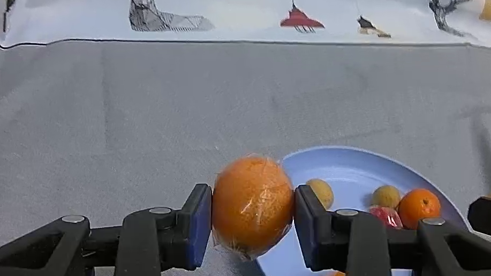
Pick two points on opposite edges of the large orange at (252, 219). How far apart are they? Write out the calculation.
Physical size ≈ 4.1 cm
Edge pixels: (252, 259), (253, 156)
Size in the image = √((253 − 252)² + (259 − 156)²) = 103 px
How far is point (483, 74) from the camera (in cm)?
65.9
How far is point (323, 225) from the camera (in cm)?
10.7
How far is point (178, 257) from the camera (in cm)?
9.8
